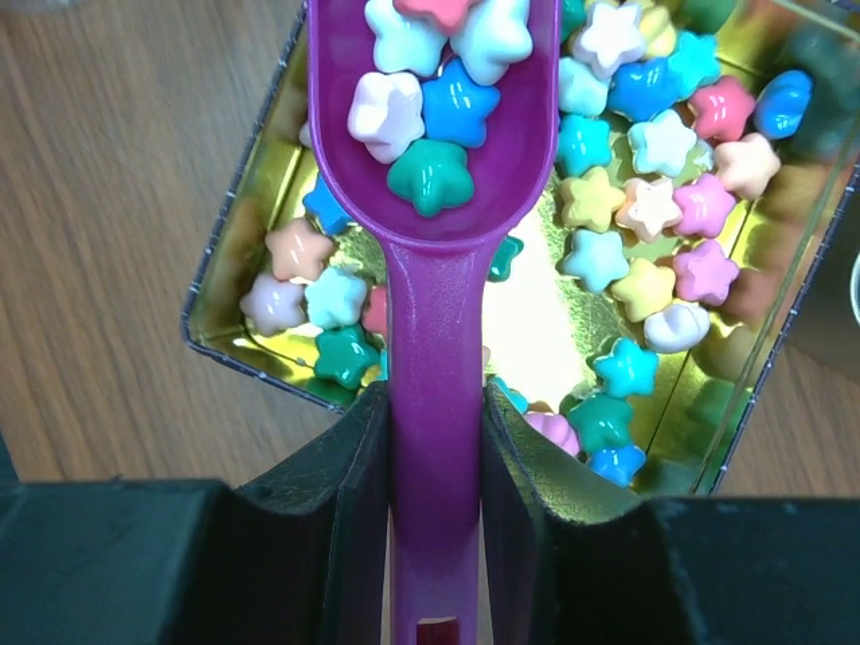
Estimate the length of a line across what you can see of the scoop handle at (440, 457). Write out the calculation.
Actual size: about 8.4 cm
Edges: (440, 254), (440, 618)
Apparent size = 618 - 254 = 364 px
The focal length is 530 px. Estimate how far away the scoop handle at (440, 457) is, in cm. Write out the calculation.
Distance from the camera = focal length * actual size / apparent size = 530 * 8.4 / 364 = 12.2 cm
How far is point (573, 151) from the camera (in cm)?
18.9
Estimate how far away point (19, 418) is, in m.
0.21
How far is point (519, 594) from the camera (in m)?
0.07
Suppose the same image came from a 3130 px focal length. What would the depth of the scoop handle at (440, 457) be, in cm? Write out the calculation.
Distance from the camera = focal length * actual size / apparent size = 3130 * 8.4 / 364 = 72.2 cm
